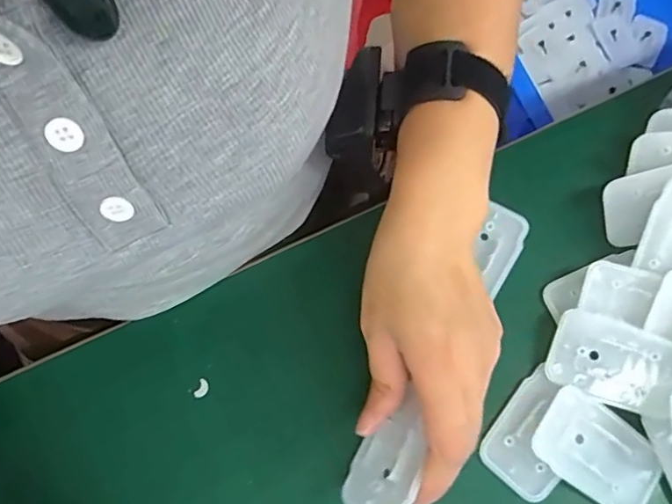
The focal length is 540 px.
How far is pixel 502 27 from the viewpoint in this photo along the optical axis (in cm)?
30.5

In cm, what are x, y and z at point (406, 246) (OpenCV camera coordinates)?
(3.4, -0.3, 26.4)

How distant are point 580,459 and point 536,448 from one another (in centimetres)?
2.3

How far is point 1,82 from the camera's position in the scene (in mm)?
160

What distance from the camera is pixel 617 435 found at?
0.949 ft

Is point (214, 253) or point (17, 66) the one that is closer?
point (17, 66)

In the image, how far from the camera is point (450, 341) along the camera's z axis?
0.798 ft

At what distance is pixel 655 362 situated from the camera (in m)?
0.291

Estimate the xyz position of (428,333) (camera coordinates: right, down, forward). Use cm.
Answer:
(4.2, 3.7, 24.6)

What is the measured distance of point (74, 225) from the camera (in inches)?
7.61

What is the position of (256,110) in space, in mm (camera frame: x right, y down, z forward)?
(-30, -53, 200)

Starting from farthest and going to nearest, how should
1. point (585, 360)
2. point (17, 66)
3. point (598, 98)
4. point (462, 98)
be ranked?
point (598, 98) > point (585, 360) > point (462, 98) > point (17, 66)

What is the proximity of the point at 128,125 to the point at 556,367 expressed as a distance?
0.252 m

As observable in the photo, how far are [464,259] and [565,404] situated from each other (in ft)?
0.343

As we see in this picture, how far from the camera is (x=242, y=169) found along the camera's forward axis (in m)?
0.209

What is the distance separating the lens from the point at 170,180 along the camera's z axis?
0.655 feet

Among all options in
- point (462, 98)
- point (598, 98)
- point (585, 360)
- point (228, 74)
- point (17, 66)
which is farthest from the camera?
point (598, 98)

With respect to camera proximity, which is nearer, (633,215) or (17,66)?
(17,66)

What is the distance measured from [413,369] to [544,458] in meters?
0.099

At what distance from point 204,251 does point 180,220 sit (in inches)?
3.52

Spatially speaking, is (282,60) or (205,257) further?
(205,257)

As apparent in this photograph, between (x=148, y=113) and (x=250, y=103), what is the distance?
1.44 inches

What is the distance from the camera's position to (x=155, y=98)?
0.603ft
